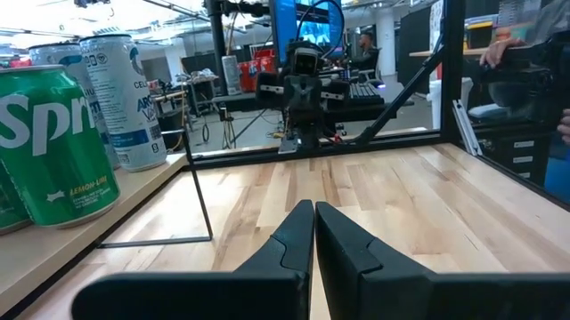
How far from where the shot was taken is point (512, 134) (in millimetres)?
710

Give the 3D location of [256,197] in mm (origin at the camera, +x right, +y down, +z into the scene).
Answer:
(-62, 71, 583)

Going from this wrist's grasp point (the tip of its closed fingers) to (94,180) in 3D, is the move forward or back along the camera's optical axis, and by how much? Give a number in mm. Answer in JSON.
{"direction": "forward", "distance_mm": 122}

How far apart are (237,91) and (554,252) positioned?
1.08 m

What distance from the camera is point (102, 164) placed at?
0.791ft

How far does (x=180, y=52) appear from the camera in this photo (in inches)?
197.05

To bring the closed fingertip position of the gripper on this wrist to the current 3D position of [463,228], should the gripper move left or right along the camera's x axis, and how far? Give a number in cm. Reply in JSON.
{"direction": "right", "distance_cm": 23.3}

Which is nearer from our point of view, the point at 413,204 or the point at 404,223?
the point at 404,223

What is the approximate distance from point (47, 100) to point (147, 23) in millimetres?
5522

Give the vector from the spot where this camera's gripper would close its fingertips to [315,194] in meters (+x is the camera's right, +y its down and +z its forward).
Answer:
(0.044, 0.042, 0.450)

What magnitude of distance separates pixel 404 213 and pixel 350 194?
113mm

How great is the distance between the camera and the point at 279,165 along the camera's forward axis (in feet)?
2.43

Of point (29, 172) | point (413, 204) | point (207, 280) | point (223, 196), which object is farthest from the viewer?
point (223, 196)

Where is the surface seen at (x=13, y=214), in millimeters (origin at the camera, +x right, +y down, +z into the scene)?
(-224, 43, 234)

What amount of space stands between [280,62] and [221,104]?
319 mm

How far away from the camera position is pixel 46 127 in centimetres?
20.2

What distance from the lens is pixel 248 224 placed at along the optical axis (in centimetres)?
48.8

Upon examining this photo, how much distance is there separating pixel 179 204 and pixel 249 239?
23.1 cm

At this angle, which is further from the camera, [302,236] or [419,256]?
[419,256]

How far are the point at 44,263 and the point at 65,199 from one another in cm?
4.8

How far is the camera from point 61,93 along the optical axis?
0.21 meters

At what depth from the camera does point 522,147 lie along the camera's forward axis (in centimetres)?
71.5

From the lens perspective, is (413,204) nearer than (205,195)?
Yes

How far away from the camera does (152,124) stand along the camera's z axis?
0.35 meters

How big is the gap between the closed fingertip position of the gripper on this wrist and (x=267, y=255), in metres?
0.05

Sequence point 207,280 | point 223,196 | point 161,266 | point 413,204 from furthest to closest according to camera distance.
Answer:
point 223,196 → point 413,204 → point 161,266 → point 207,280

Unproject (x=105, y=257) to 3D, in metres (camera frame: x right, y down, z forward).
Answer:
(-0.285, 0.149, 0.448)
